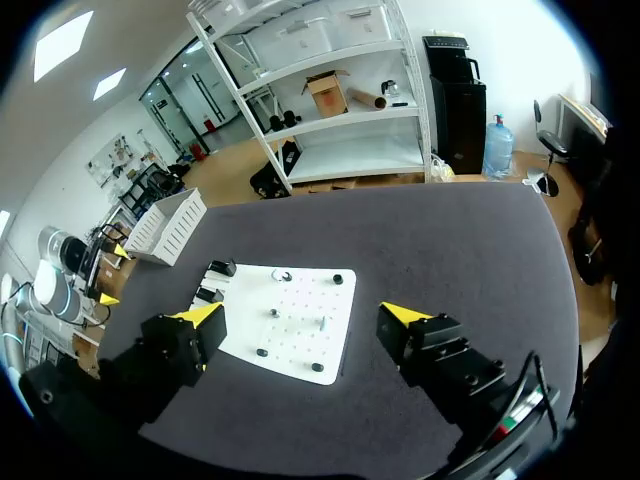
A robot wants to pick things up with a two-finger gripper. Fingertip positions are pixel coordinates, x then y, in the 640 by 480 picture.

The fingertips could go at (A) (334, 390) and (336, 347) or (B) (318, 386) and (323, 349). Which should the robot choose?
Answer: B

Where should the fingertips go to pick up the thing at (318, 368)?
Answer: [[316, 379], [319, 355]]

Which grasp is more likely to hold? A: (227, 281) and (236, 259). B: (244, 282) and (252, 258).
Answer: A

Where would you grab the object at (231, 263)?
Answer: [[220, 285], [243, 254]]

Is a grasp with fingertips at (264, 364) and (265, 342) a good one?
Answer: Yes

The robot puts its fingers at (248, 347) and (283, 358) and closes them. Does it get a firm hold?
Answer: Yes

